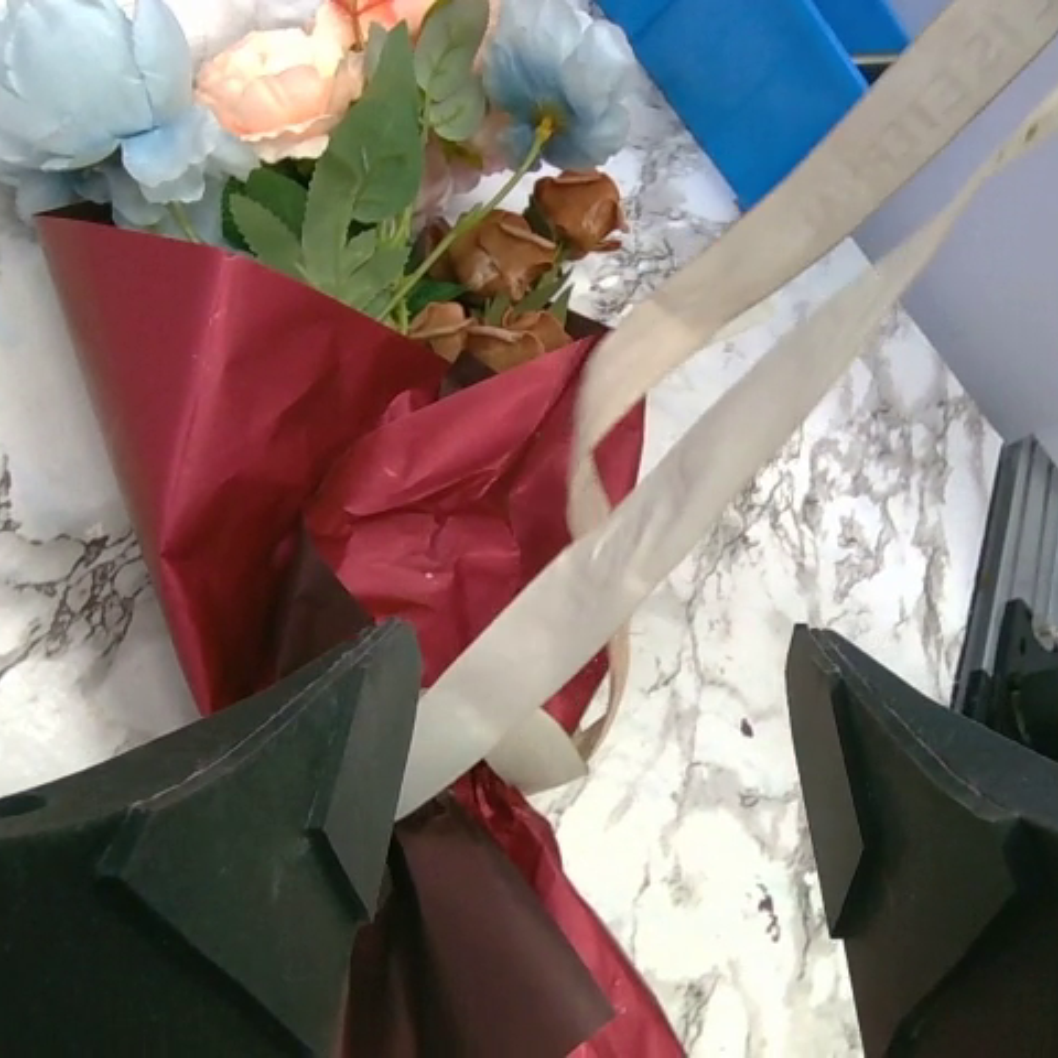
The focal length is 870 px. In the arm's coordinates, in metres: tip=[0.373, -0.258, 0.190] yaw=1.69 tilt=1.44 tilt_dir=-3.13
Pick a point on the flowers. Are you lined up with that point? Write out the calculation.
Flowers: pixel (327, 91)
Spot straight below the gripper: (274, 822)
Error right in the image ≈ -0.058 m (measured in the arm's xy plane; from this camera angle, the point appears right of the landing spot)
Error up in the image ≈ 0.198 m
Image right, in the arm's axes = (cos(yaw), sin(yaw)) = (cos(1.69), sin(1.69)) = (-0.119, 0.993)
Image up, in the arm's axes = (-sin(yaw), cos(yaw)) = (-0.993, -0.119)
Move = error right × image right + error up × image up = -0.058 × (-0.119, 0.993) + 0.198 × (-0.993, -0.119) = (-0.190, -0.081) m
Goal = tip + move = (0.373, -0.258) + (-0.190, -0.081) = (0.183, -0.339) m
Distance to move = √((-0.190)² + (-0.081)²) = 0.207 m
Lined up (within 0.02 m)? 0.207 ≥ 0.02, so no
